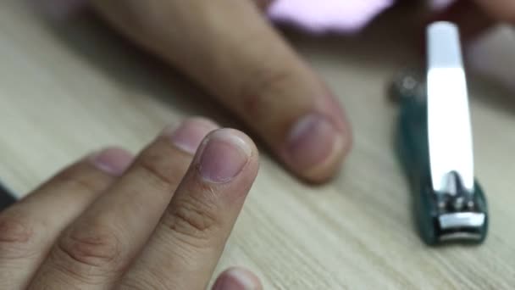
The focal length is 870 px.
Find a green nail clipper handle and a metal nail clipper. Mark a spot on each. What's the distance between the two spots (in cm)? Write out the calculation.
Green nail clipper handle: at (418, 173), depth ~ 22.6 cm
Metal nail clipper: at (441, 144), depth ~ 21.2 cm
Offset in the image plane ~ 0.8 cm
Depth offset = 22.6 - 21.2 = 1.4 cm
Total distance = sqrt(offset in the image plane**2 + depth offset**2) = sqrt(0.8**2 + 1.4**2) = 1.6 cm
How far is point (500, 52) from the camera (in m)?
0.276
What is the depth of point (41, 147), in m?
0.240
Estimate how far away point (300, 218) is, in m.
0.221
